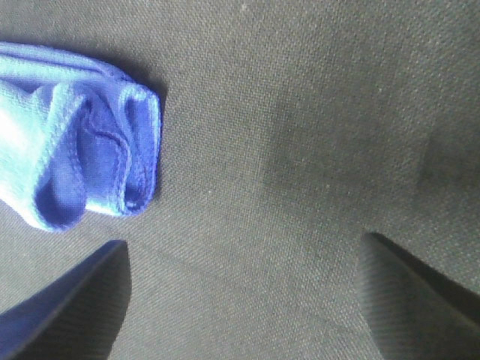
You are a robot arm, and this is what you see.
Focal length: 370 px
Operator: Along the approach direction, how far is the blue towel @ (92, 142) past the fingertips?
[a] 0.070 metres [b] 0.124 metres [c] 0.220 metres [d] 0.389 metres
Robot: a
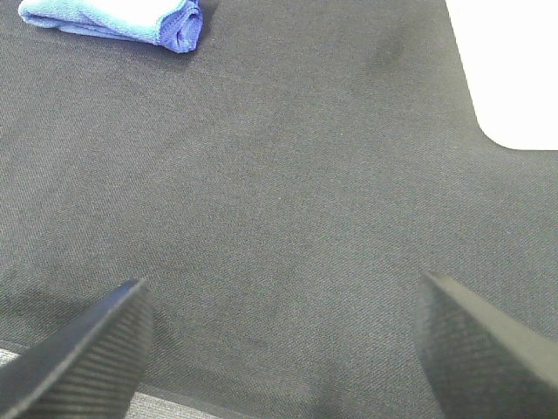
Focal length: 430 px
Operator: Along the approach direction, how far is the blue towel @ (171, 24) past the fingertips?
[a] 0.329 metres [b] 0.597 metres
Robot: a
